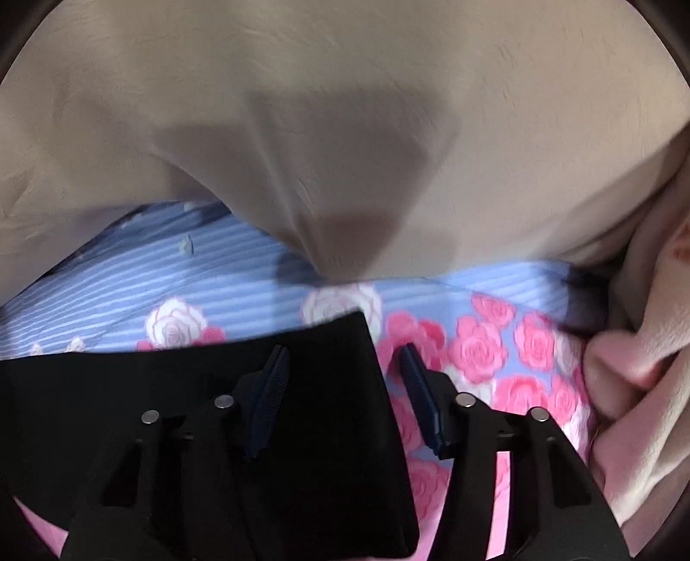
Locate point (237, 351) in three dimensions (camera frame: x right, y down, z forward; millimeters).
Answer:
(-51, 32, 118)

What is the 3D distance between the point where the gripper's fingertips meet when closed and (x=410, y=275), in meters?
0.052

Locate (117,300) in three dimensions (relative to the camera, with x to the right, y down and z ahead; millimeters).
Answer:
(-142, 10, 123)

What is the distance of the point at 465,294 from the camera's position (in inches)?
5.21

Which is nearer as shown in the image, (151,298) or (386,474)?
(386,474)

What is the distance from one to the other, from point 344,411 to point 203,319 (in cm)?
8.3

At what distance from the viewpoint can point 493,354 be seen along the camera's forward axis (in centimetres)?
11.8

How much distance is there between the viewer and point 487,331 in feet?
0.404

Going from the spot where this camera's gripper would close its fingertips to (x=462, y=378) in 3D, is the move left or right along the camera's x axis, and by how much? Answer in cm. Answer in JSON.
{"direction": "right", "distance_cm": 5.5}

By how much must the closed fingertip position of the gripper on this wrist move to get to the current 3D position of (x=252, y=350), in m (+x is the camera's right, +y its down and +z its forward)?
(-0.044, -0.005, -0.011)

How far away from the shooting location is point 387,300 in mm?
130

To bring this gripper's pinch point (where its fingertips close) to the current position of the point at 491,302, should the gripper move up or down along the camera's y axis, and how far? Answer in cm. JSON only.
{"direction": "up", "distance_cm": 2.7}

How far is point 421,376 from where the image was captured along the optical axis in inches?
3.54

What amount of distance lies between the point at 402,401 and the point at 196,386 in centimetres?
9.4

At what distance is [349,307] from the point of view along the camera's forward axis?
0.128m

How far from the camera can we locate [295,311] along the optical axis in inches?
5.00

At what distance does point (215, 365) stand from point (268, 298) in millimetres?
43

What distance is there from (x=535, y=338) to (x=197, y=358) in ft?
0.597

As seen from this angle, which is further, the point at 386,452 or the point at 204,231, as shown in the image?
the point at 204,231

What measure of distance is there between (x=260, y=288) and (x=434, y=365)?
0.093 metres

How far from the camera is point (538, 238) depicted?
0.109 meters

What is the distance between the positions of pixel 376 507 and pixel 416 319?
3.56 inches

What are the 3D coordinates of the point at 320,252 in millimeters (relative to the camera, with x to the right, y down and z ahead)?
(-10, -13, 107)

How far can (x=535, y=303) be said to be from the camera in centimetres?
13.1
